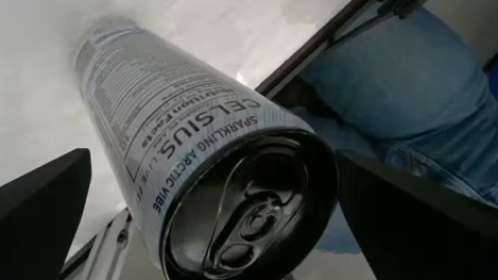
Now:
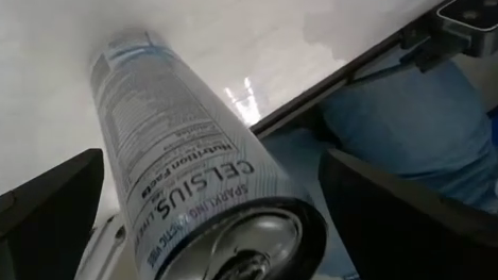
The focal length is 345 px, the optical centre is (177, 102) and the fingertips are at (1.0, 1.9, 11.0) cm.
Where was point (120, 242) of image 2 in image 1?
[124, 245]
